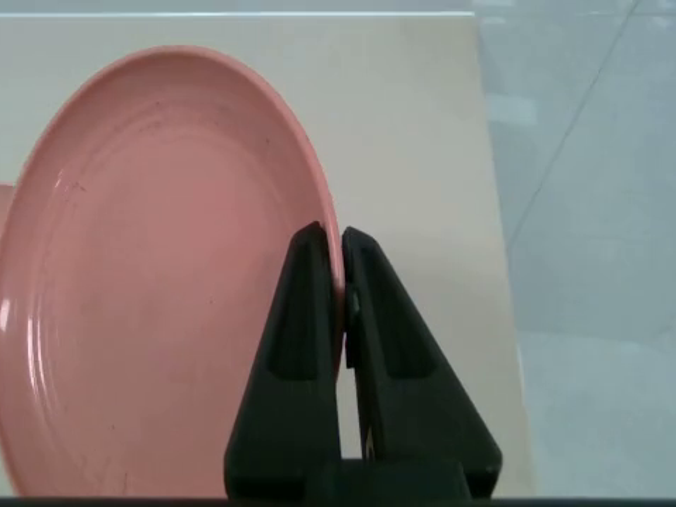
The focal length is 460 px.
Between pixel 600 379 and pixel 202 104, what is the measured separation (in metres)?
1.15

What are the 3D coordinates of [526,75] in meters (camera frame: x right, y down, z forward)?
(0.235, -0.224, 0.593)

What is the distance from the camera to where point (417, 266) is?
34.1 centimetres

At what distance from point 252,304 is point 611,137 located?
2.281ft

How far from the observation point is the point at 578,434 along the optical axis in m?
1.00

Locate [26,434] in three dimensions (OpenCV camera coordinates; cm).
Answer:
(-11.5, 6.7, 15.9)

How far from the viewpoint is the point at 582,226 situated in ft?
2.73

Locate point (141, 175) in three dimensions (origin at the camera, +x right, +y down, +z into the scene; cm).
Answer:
(-7.3, -2.9, 16.4)

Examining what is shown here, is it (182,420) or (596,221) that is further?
(596,221)

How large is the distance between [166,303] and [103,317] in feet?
0.10

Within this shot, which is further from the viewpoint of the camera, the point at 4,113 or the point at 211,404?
the point at 4,113

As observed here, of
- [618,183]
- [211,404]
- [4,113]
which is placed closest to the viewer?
[211,404]

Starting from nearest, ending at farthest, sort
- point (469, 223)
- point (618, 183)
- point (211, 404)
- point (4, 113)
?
point (211, 404)
point (469, 223)
point (4, 113)
point (618, 183)

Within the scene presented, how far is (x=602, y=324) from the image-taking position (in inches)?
41.84

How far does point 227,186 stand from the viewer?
14.9 cm

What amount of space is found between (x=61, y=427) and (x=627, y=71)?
68.0 cm

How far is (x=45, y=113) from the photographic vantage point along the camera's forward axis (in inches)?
18.44

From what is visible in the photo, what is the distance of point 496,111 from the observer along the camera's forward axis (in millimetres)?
631

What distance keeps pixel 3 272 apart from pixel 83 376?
0.06 metres

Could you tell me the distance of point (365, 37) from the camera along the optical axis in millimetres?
512

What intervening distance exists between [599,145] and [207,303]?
2.300 feet

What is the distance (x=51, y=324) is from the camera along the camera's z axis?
174 mm

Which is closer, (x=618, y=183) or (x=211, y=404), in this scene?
(x=211, y=404)
